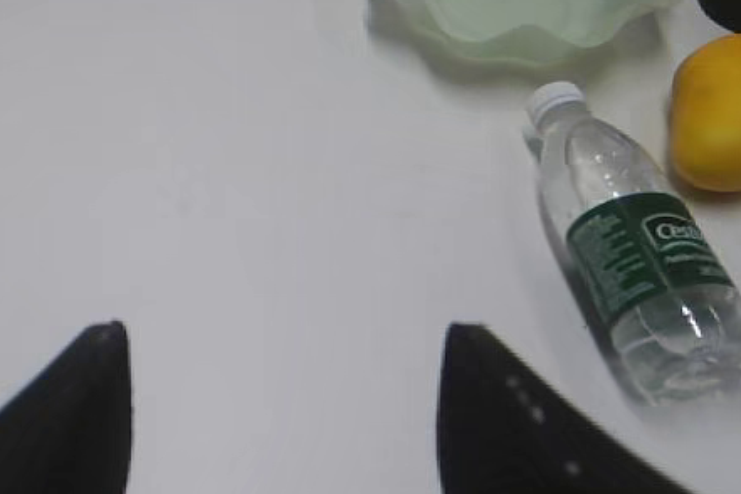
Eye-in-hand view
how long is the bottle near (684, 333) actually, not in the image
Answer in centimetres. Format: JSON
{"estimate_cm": 17.6}
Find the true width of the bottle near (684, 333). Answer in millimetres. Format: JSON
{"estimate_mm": 57}
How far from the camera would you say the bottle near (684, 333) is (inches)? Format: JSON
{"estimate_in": 13.7}
